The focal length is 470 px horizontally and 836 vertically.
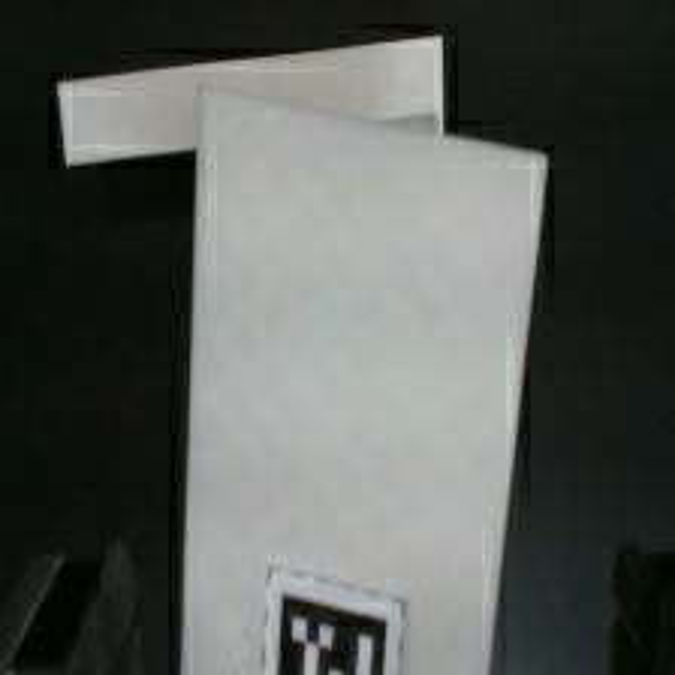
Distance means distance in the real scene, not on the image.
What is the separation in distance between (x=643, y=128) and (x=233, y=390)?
0.246m

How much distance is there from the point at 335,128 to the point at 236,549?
47mm

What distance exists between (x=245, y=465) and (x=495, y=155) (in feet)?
0.176

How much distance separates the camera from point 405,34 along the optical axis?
240mm

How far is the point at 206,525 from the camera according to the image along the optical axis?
3.49 inches

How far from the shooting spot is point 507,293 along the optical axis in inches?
3.25

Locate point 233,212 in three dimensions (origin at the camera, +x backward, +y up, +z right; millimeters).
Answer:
(-82, 12, -19)

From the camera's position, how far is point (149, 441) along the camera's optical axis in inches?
10.28

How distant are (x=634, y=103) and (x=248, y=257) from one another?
239 millimetres

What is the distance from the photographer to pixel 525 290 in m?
0.082

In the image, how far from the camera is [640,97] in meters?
0.244

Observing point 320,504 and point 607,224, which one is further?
point 607,224

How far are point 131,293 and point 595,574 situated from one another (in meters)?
0.273

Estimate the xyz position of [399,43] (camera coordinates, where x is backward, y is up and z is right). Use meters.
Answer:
(-0.220, 0.075, 0.026)

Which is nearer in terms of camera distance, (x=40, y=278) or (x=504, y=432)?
(x=504, y=432)

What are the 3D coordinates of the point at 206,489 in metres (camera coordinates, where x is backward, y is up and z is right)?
(-0.088, -0.016, -0.025)

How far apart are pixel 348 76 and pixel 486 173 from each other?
151 mm

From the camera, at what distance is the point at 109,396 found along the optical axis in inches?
10.14

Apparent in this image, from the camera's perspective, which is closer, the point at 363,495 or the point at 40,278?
the point at 363,495

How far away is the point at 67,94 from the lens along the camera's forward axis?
211 mm

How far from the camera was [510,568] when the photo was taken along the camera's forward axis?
0.897 ft
